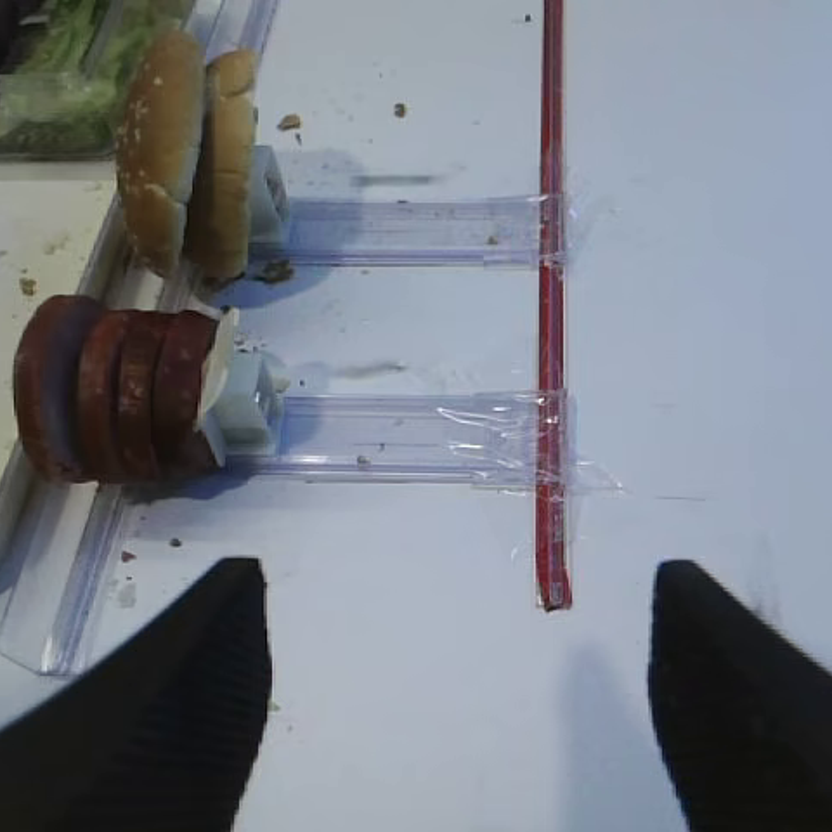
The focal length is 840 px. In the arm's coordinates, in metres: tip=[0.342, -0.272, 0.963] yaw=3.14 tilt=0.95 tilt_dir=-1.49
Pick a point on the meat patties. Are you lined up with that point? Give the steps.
Meat patties: pixel (110, 390)
Going straight down, the gripper lands at: (513, 780)
Offset right in the picture: about -0.116 m
Offset up in the picture: about 0.103 m
Picture right, in the arm's axes = (cos(yaw), sin(yaw)) = (cos(3.14), sin(3.14)) = (-1.000, 0.002)
Picture up, in the arm's axes = (-sin(yaw), cos(yaw)) = (-0.002, -1.000)
Move = offset right * picture right + offset up * picture up = -0.116 * (-1.000, 0.002) + 0.103 * (-0.002, -1.000) = (0.116, -0.103) m
Target = tip + move = (0.342, -0.272) + (0.116, -0.103) = (0.458, -0.375) m
Distance to move = sqrt(0.116^2 + (-0.103)^2) = 0.155 m
Lined up (within 0.02 m)? 0.155 >= 0.02, so no
